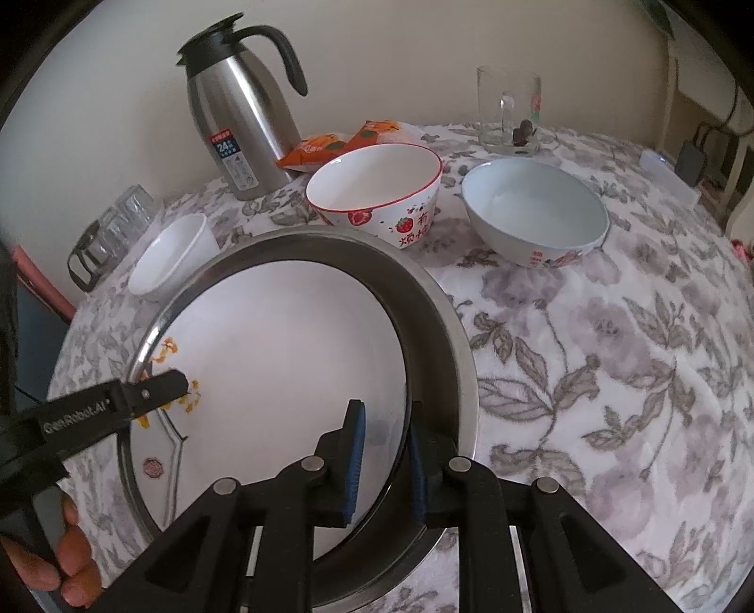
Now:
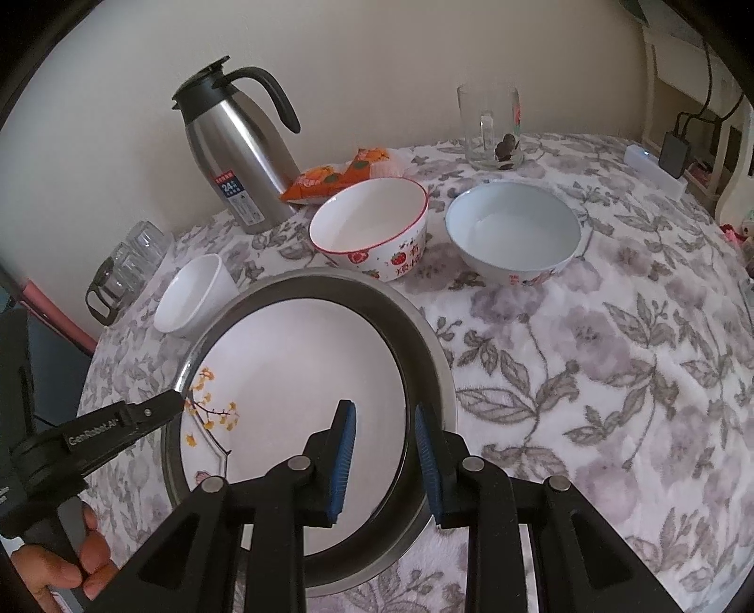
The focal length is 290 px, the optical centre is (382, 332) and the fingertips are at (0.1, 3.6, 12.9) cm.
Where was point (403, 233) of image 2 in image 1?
[412, 195]
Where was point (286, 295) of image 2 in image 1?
[275, 256]
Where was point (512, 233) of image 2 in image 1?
[534, 211]
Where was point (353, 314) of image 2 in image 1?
[351, 279]
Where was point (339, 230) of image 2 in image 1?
[340, 191]
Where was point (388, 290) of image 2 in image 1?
[395, 254]
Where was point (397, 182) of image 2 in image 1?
[409, 148]
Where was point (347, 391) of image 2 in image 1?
[336, 373]
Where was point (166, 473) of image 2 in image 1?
[119, 457]
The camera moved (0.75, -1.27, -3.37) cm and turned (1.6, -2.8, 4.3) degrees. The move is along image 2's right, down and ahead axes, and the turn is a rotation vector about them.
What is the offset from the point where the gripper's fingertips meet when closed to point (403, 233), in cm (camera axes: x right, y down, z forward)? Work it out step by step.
Same point in image 1: (412, 195)
Lens distortion: too large to triangulate
Depth ≈ 21.6 cm
Right of the camera ≈ 1.6 cm
Down from the camera ≈ -7.7 cm
From the fingertips = (right, down, depth) - fingertips = (1.6, -7.7, 21.6) - (0.1, 3.6, 12.9) = (1.5, -11.3, 8.7) cm
Would the fingertips close on that exact spot? no
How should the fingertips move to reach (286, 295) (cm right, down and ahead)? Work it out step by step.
Same point in image 1: (275, 256)
Lens distortion: too large to triangulate
Depth ≈ 21.9 cm
Right of the camera ≈ -7.5 cm
Down from the camera ≈ -2.9 cm
From the fingertips = (right, down, depth) - fingertips = (-7.5, -2.9, 21.9) - (0.1, 3.6, 12.9) = (-7.6, -6.5, 9.0) cm
Would the fingertips close on that exact spot? no
